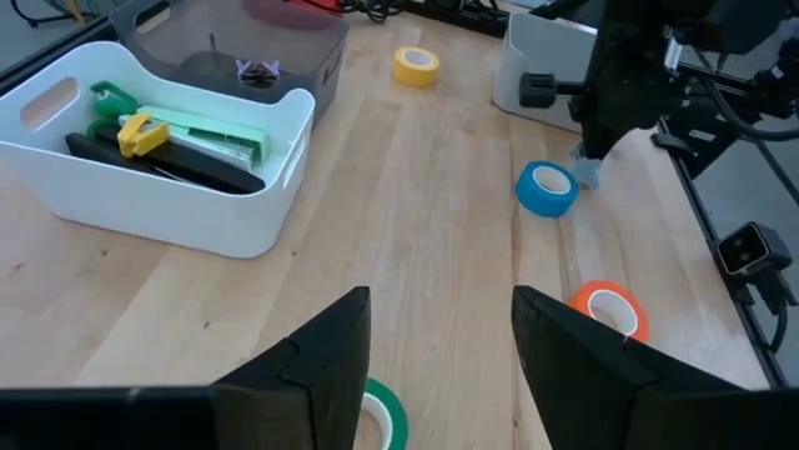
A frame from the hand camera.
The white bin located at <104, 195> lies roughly twenty-eight centimetres from the fingertips.
